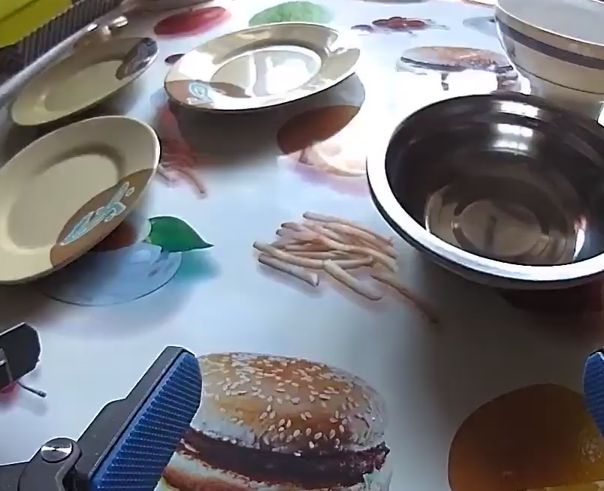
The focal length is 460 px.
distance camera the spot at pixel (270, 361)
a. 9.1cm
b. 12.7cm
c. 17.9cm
c
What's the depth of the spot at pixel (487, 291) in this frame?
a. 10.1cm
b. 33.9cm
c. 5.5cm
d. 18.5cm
d
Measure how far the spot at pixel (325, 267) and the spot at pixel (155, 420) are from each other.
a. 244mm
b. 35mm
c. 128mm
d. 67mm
c
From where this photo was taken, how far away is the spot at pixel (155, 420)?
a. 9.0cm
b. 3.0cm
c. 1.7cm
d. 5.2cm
a
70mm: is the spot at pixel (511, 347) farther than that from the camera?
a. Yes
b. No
a
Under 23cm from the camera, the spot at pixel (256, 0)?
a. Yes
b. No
b
